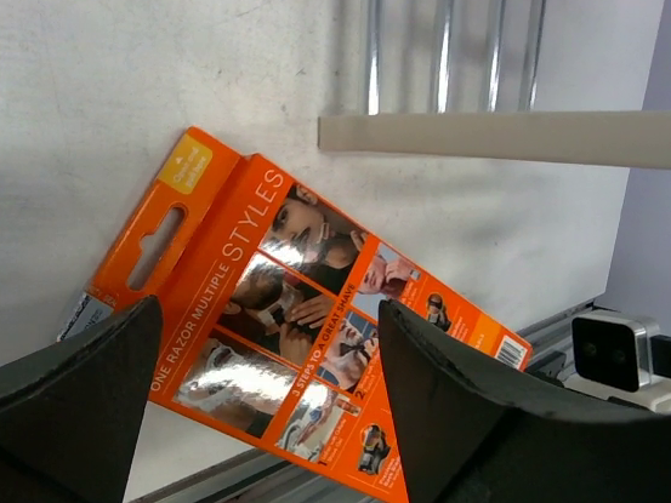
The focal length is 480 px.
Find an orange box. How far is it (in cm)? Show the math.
Position in the image: (269, 283)
Endpoints: (229, 433), (366, 232)
Apparent size = sqrt((366 - 229)^2 + (433 - 232)^2) = 243 px
Real size: about 9.4 cm
Depth = focal length * real size / apparent size = 480 * 9.4 / 243 = 18.6 cm
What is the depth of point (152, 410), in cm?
20.4
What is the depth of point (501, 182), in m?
0.384
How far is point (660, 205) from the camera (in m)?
0.666
